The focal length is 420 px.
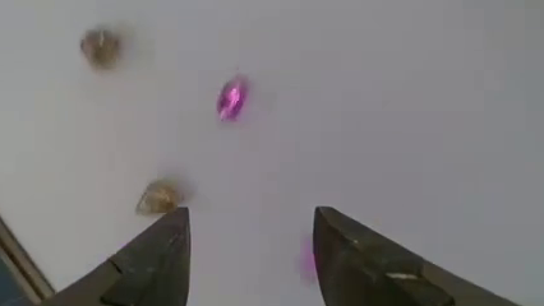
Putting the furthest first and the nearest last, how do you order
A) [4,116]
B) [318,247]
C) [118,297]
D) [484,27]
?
[4,116] > [484,27] > [318,247] > [118,297]

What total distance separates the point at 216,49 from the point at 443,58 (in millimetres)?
114

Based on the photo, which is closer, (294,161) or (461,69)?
(461,69)

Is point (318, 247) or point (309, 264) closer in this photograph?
point (318, 247)

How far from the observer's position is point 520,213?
0.698ft

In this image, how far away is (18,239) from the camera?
10.86 inches

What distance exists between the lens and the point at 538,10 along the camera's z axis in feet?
0.65

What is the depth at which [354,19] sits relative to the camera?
21.3 centimetres

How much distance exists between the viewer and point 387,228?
22.5 centimetres

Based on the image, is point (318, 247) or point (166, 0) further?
point (166, 0)

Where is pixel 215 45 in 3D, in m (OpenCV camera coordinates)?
(-0.032, -0.060, 0.228)

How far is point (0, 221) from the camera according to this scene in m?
0.28

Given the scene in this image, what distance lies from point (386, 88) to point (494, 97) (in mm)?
48

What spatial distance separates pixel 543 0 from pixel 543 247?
113 millimetres

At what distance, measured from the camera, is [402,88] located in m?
0.21

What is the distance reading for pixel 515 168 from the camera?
0.21 metres

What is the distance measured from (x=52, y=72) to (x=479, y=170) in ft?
0.82

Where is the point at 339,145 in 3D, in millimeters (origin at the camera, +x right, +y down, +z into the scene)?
(34, -4, 224)

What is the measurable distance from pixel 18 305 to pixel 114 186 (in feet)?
0.56

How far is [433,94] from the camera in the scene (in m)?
0.21

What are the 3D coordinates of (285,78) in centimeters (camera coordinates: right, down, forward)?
(0.6, -4.0, 22.3)

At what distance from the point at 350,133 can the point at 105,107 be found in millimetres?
146

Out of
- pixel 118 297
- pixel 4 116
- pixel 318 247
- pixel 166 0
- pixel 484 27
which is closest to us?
pixel 118 297
